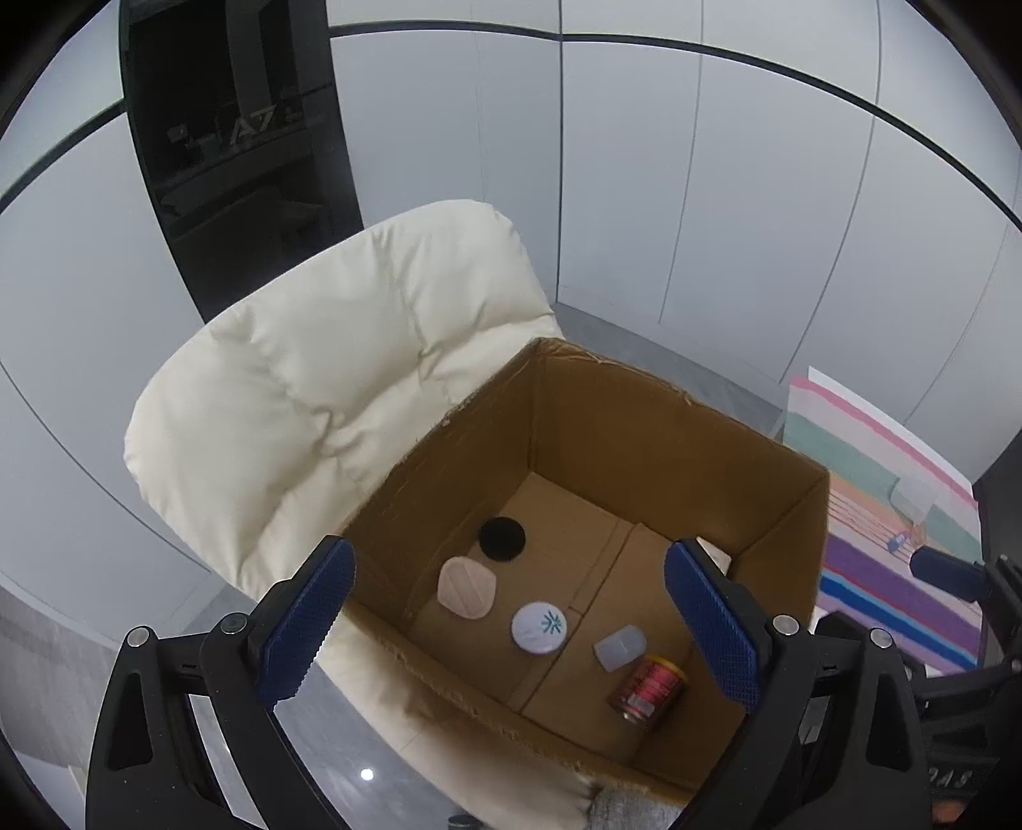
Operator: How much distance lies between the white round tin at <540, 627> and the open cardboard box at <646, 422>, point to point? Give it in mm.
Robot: 228
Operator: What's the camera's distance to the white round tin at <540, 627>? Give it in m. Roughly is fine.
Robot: 0.36
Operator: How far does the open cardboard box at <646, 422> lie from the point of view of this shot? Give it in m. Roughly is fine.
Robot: 0.34
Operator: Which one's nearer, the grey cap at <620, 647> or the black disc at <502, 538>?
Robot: grey cap
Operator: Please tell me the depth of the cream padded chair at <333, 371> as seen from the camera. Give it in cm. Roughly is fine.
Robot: 36
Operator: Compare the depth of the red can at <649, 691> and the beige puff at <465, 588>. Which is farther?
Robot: beige puff
